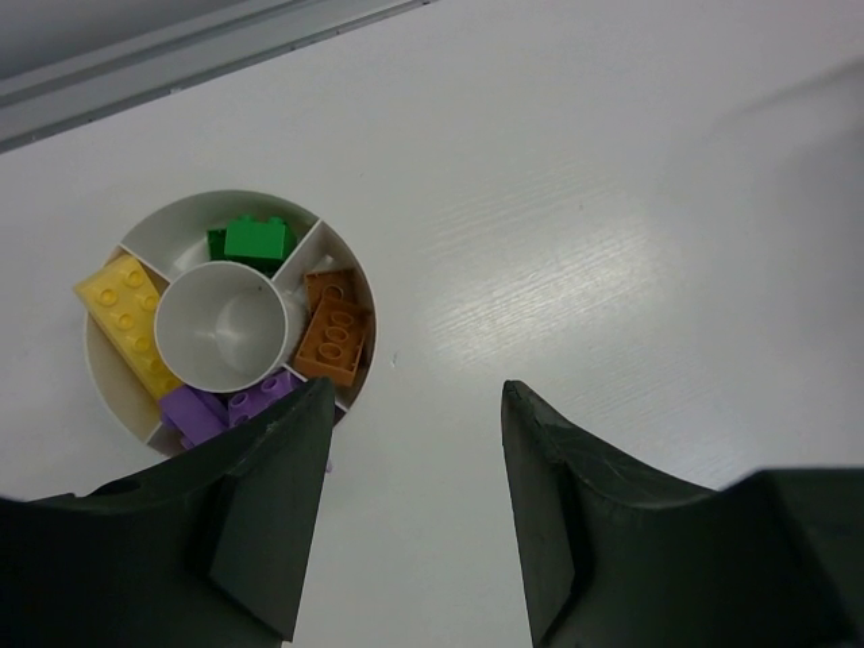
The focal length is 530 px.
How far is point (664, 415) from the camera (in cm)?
39.3
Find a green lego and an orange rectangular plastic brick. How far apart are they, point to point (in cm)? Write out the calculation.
Green lego: pixel (257, 243), depth ≈ 28.2 cm
Orange rectangular plastic brick: pixel (334, 338), depth ≈ 29.0 cm
Gap across the image ≈ 6.5 cm
Depth gap = 29.0 - 28.2 = 0.8 cm
Distance = sqrt(gap across the image^2 + depth gap^2) = sqrt(6.5^2 + 0.8^2) = 6.5 cm
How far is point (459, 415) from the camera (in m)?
0.375
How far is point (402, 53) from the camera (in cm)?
38.2
